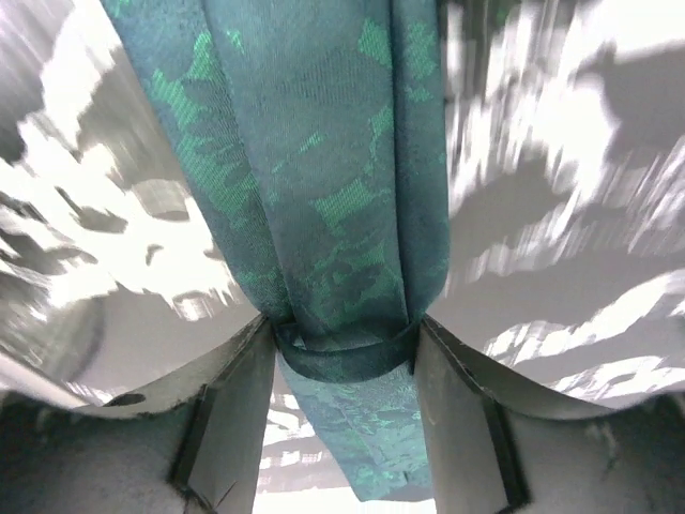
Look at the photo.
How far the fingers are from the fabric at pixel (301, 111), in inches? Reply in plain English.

The straight-line distance between the gripper tips and the fabric at pixel (301, 111) is 3.2 inches.

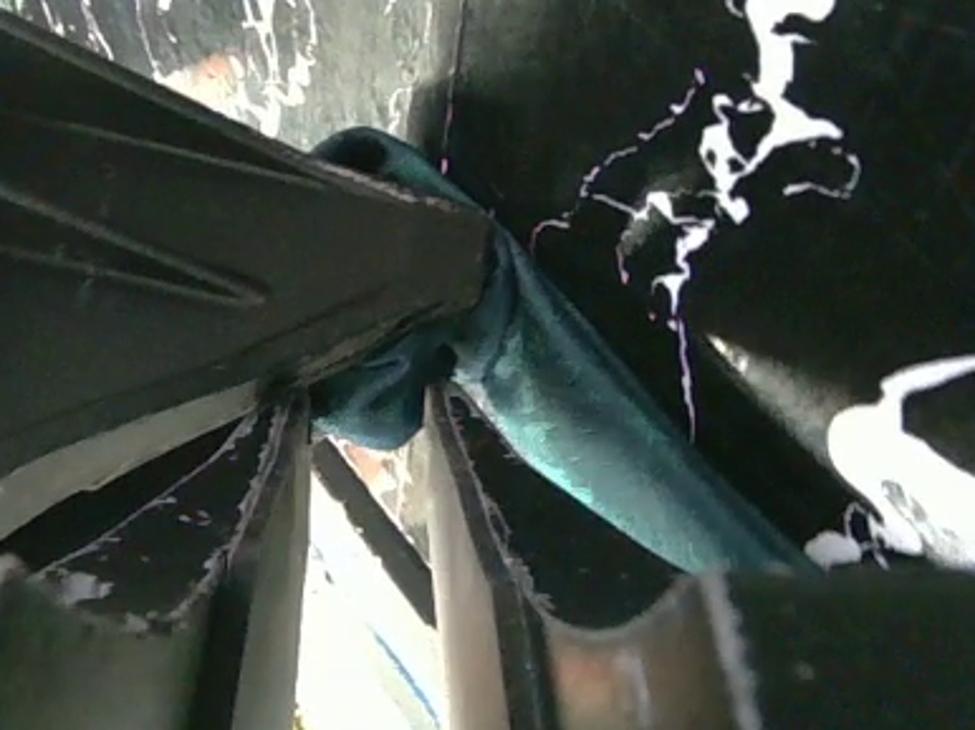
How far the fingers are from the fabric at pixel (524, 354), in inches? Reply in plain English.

The straight-line distance between the gripper tips and the fabric at pixel (524, 354) is 1.0 inches.

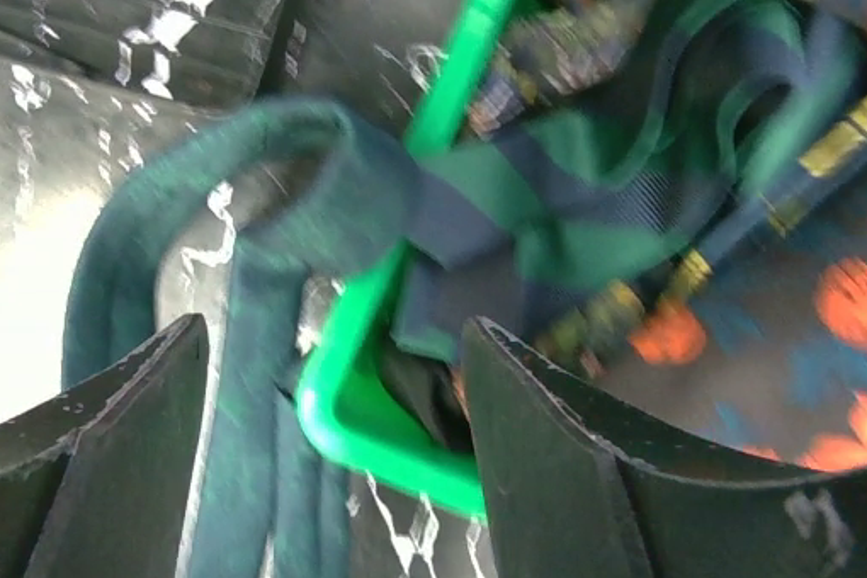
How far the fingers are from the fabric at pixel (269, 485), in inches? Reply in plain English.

The straight-line distance between the gripper tips and the fabric at pixel (269, 485) is 6.0 inches.

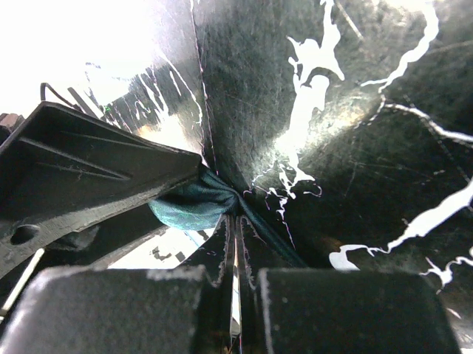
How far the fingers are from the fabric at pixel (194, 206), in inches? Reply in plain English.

The straight-line distance between the gripper tips and the fabric at pixel (194, 206) is 0.9 inches.

